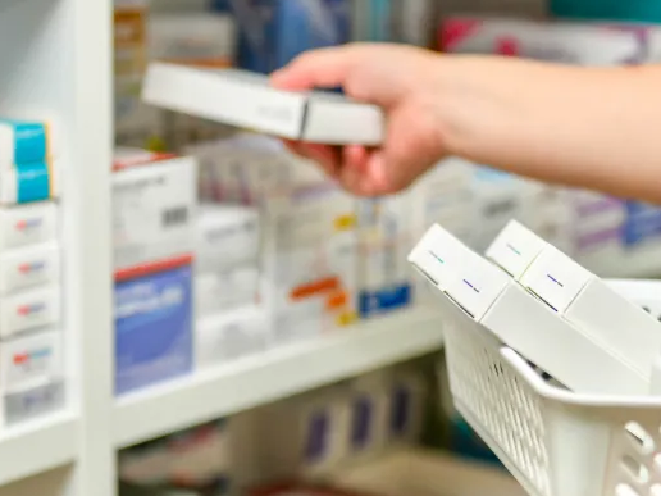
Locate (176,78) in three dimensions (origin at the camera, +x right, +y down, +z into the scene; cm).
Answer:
(-13, -14, 132)

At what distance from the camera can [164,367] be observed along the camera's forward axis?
51.7 inches

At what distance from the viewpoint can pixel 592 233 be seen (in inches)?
70.9

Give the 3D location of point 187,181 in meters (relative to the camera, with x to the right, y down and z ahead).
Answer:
(-0.12, -0.06, 1.31)

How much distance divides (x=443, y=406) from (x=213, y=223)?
890 millimetres

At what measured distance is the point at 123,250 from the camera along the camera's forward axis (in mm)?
1260

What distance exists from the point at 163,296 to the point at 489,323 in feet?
1.69

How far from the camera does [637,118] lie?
4.22ft

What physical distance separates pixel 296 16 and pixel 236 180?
10.2 inches

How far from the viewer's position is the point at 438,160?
1376mm

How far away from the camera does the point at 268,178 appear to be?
1.42 metres

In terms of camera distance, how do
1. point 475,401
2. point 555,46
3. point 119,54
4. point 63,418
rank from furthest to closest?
1. point 555,46
2. point 119,54
3. point 63,418
4. point 475,401

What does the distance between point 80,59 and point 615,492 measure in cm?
55

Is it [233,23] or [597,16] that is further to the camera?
[597,16]

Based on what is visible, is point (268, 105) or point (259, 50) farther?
point (259, 50)

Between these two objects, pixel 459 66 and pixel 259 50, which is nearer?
pixel 459 66

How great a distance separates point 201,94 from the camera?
51.3 inches

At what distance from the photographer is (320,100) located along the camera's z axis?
1312 mm

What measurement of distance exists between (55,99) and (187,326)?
25 cm

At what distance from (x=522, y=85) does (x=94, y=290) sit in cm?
40

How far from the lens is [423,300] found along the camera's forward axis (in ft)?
5.27

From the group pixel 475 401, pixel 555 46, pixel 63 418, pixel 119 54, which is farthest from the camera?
pixel 555 46

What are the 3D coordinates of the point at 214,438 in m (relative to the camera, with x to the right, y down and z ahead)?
(-0.14, 0.22, 1.82)
